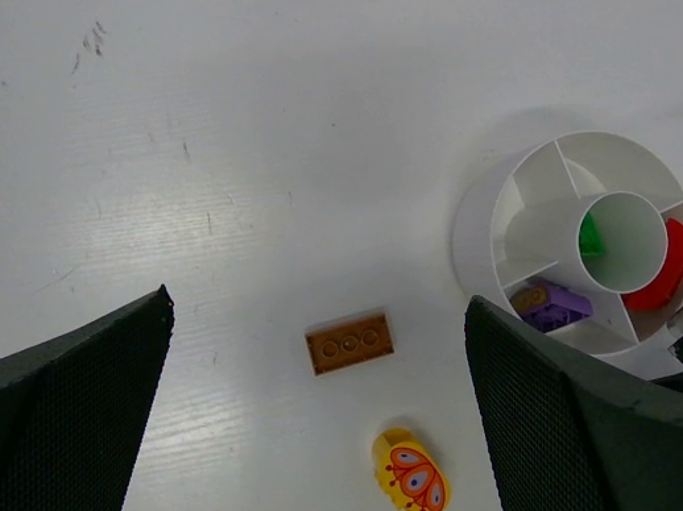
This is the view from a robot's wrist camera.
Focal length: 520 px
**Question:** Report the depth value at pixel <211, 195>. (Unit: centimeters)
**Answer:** 39.1 centimeters.

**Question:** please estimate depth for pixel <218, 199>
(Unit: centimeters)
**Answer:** 39.1 centimeters.

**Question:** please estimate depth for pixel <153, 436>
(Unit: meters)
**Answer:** 0.385 meters.

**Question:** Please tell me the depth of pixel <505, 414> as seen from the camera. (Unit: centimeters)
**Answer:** 11.4 centimeters.

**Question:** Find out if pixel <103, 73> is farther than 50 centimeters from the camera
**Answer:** No.

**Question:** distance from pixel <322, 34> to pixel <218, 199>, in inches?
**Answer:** 6.1 inches.

